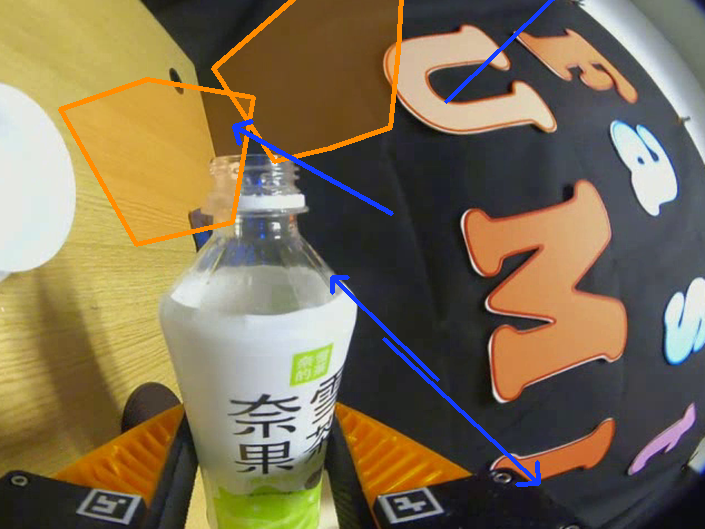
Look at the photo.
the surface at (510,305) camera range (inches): 19.5
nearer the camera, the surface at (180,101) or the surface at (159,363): surface at (159,363)
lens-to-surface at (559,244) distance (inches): 19.8
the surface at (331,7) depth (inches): 21.1
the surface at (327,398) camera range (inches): 3.9
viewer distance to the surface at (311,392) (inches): 3.5
